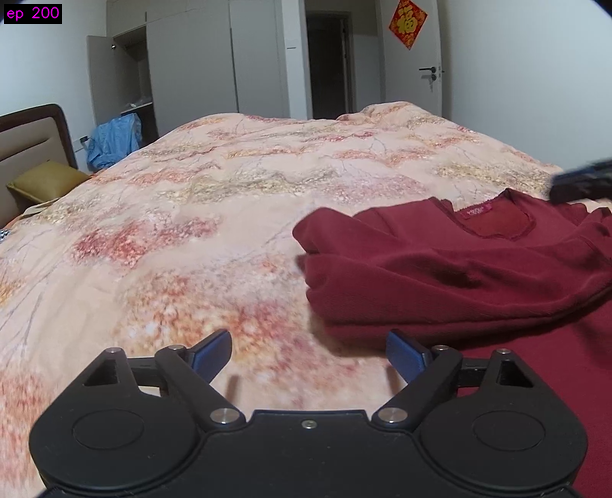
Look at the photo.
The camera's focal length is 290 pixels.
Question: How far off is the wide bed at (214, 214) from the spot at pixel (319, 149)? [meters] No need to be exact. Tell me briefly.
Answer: About 0.45 metres apart.

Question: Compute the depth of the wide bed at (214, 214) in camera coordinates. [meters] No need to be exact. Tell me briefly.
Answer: Roughly 0.37 metres from the viewpoint.

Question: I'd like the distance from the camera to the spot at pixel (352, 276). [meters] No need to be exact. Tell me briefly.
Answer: Looks like 0.17 metres.

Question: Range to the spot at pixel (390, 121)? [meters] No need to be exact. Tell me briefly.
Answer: About 1.12 metres.

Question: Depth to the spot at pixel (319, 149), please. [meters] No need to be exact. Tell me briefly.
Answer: The camera is 0.73 metres from the spot at pixel (319, 149).

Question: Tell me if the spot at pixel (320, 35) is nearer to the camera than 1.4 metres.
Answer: no

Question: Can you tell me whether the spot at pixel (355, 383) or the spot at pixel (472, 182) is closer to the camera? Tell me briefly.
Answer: The spot at pixel (355, 383) is the nearer one.

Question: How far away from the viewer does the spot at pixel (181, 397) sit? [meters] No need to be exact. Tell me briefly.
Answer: Roughly 0.07 metres from the viewpoint.

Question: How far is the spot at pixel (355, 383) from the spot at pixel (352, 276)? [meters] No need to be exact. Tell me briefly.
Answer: The distance is about 0.06 metres.

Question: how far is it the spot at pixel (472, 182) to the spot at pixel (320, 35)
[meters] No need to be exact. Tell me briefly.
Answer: About 4.26 metres.

